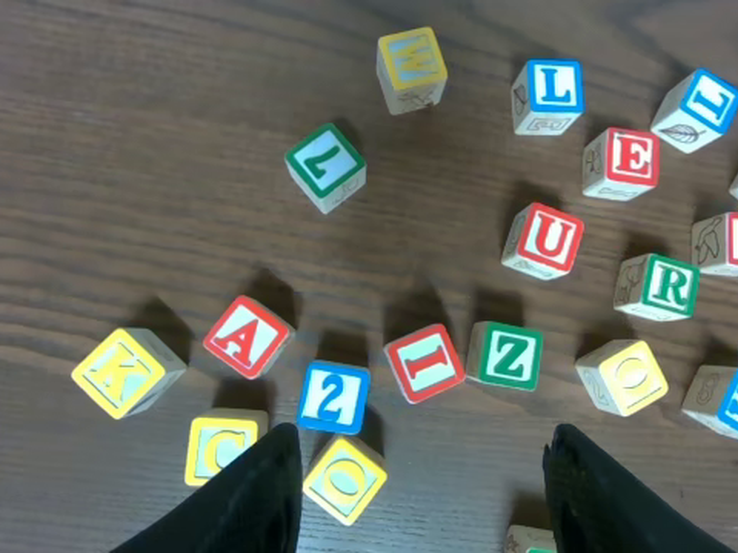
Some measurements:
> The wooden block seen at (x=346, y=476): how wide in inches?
approx. 1.2 in
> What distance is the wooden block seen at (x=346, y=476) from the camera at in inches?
approx. 9.0 in
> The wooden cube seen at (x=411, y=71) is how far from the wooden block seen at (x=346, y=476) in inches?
approx. 8.0 in
